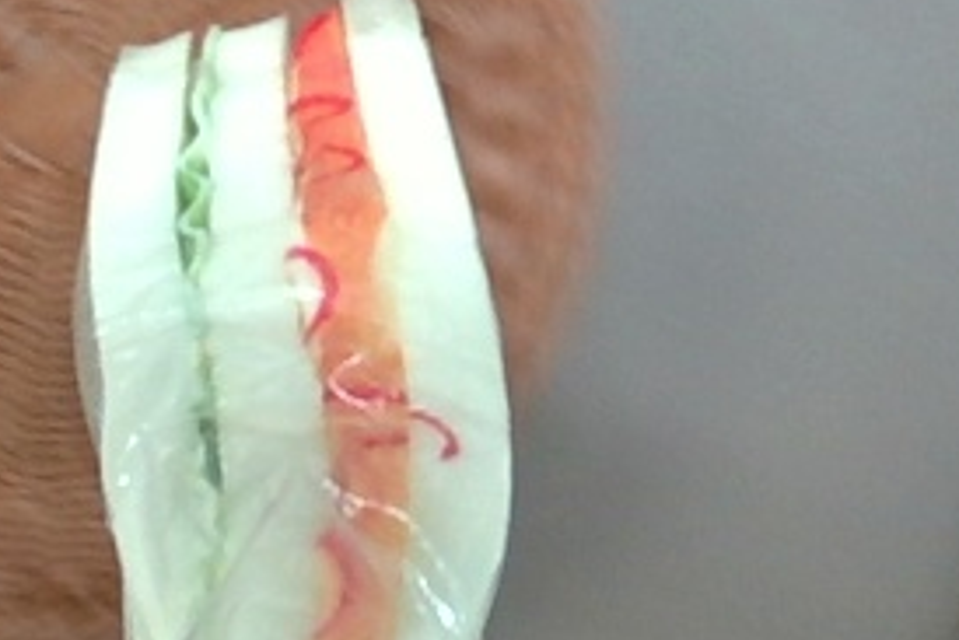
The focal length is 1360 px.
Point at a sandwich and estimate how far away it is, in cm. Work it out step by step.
Pixel: (299, 442)
Edge pixels: (123, 580), (505, 530)
Span in the image = sqrt((505 - 123)^2 + (580 - 530)^2) = 385 px
Actual span ≈ 4.2 cm
Distance from the camera = focal length * actual span / span in the image = 1360 * 4.2 / 385 = 14.8 cm
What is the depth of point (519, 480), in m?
0.414
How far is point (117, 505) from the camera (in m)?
0.154
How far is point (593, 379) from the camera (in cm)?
40.9
